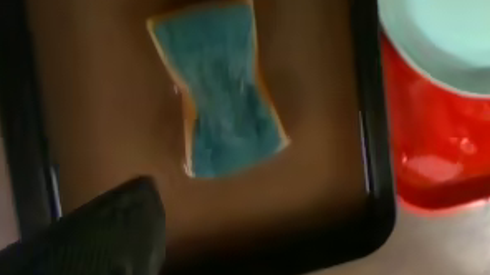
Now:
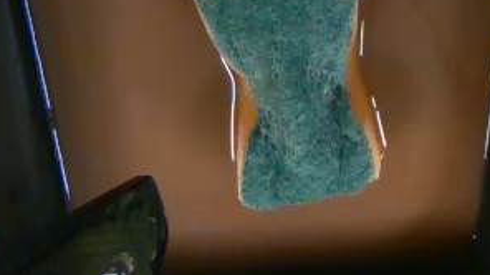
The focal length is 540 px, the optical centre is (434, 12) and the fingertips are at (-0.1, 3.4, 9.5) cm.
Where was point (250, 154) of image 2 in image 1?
[195, 139]
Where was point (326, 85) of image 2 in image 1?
[242, 82]
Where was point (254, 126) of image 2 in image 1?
[195, 118]
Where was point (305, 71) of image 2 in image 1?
[227, 73]
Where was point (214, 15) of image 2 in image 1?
[164, 42]
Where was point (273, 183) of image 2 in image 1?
[213, 157]
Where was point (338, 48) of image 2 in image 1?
[246, 56]
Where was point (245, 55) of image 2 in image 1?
[186, 66]
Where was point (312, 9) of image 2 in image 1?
[226, 32]
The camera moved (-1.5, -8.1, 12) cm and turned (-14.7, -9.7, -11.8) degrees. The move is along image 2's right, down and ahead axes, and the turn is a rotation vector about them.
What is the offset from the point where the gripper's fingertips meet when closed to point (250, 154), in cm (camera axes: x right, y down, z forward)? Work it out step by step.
Same point in image 1: (195, 139)
Lens distortion: small
Corrected for the turn = (195, 139) rotated by (14.7, 9.7, 11.8) degrees = (295, -43)
Disparity in y = -43 - 154 = -197 px
Pixels from centre = -43 - 12 = -55 px
Depth = (focal length * move down - pixels from centre * move ahead) / disparity = (540 * (-8.1) - (-55) * 12) / (-197) = (-4374 - (-660)) / (-197) = -3714 / (-197) = 18.9 cm
Right of the camera = (x - centre x) * depth / focal length = (250 - 434) * 18.9 / 540 = -6.4 cm
Down from the camera = (y - centre y) * depth / focal length = (154 - 12) * 18.9 / 540 = 5.0 cm
Offset = (right, down, depth) - fingertips = (-6.4, 5.0, 18.9) - (-0.1, 3.4, 9.5) = (-6.3, 1.6, 9.4) cm
Would closing now pinch that exact spot? no
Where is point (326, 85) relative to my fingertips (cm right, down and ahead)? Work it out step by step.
Same point in image 1: (242, 82)
Lens distortion: small
Corrected for the turn = (242, 82) rotated by (14.7, 9.7, 11.8) degrees = (343, -87)
Disparity in y = -87 - 85 = -172 px
Pixels from centre = -87 - 12 = -99 px
Depth = (focal length * move down - pixels from centre * move ahead) / disparity = (540 * (-8.1) - (-99) * 12) / (-172) = (-4374 - (-1188)) / (-172) = -3186 / (-172) = 18.5 cm
Right of the camera = (x - centre x) * depth / focal length = (326 - 434) * 18.5 / 540 = -3.7 cm
Down from the camera = (y - centre y) * depth / focal length = (85 - 12) * 18.5 / 540 = 2.5 cm
Offset = (right, down, depth) - fingertips = (-3.7, 2.5, 18.5) - (-0.1, 3.4, 9.5) = (-3.6, -0.9, 9.0) cm
Would closing now pinch that exact spot? no
